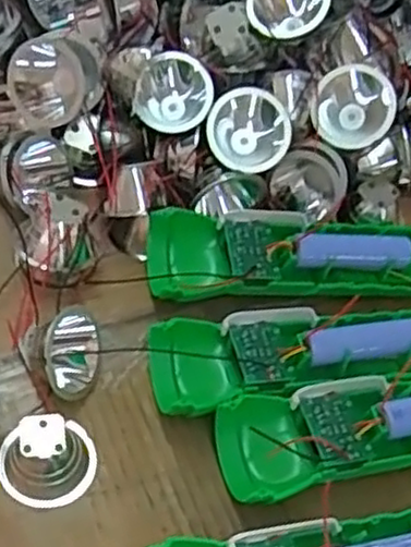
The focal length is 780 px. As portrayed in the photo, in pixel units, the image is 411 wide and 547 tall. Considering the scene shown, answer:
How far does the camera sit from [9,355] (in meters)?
0.372

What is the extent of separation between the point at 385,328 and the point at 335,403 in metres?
0.049

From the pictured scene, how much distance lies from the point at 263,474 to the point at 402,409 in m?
0.069

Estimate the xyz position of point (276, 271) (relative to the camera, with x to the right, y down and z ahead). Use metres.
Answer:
(0.036, 0.000, 0.393)

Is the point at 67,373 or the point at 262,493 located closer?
the point at 262,493

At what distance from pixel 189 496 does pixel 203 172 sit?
171mm

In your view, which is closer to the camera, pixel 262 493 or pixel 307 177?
pixel 262 493

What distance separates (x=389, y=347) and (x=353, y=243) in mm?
59

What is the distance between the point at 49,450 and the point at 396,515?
0.503 feet

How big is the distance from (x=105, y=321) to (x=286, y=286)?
94 mm

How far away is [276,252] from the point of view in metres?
0.398

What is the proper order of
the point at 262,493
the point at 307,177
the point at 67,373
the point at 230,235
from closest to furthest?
the point at 262,493
the point at 67,373
the point at 230,235
the point at 307,177

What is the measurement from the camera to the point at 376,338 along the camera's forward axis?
1.228 ft

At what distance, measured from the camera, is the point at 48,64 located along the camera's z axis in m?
0.415

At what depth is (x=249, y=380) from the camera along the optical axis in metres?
0.356

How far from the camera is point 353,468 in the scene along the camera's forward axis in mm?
340

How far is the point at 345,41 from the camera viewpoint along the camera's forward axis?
42.5 centimetres

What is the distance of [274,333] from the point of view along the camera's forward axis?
37.5 centimetres

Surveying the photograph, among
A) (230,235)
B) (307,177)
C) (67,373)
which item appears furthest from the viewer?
(307,177)

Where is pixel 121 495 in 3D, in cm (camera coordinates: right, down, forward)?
(-3.8, 10.0, 34.2)

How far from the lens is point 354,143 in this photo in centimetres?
41.5

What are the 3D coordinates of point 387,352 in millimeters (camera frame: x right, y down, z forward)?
(88, 38, 374)

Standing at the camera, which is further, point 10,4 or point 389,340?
point 10,4
